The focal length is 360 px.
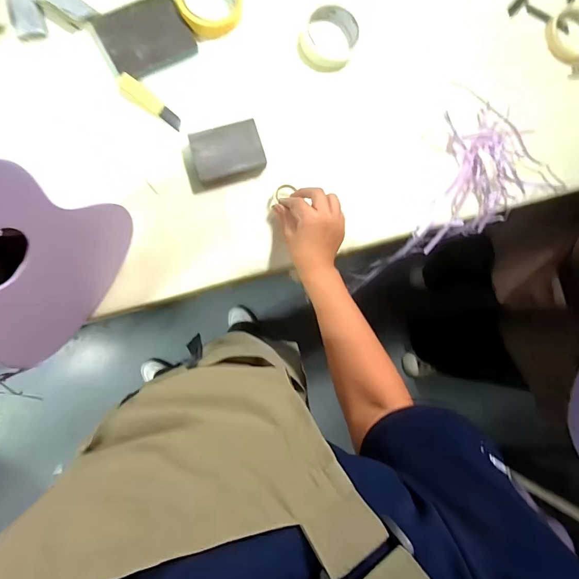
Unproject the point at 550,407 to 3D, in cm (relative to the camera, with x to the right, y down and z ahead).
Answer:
(55.3, 24.8, 80.2)

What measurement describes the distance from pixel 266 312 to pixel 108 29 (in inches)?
35.13

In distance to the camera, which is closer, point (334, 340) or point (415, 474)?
point (415, 474)

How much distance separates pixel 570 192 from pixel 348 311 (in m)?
0.45

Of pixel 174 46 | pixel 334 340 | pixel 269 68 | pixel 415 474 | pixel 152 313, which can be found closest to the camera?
pixel 415 474

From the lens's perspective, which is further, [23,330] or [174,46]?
[174,46]

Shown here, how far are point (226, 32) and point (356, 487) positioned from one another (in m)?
0.60

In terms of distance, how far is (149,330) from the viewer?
1239 mm

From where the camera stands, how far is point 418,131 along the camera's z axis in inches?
22.62

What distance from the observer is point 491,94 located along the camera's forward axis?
0.58 metres

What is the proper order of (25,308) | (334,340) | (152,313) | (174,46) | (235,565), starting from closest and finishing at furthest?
(235,565)
(25,308)
(334,340)
(174,46)
(152,313)

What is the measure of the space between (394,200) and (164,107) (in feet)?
1.20

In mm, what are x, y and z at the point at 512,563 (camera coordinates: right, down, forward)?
(99, 122, 170)

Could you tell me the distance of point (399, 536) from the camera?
0.530 ft

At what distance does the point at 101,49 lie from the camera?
46.1cm

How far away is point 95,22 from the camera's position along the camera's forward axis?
0.45m

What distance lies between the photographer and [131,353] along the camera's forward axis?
1.23m

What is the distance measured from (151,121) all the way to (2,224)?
0.29 meters

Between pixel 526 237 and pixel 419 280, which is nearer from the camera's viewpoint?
pixel 526 237

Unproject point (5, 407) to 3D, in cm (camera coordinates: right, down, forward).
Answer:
(-90.4, 37.2, 109.4)

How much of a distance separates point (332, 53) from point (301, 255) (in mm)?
321

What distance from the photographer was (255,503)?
17.0 cm

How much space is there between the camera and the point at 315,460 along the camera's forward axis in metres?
0.19
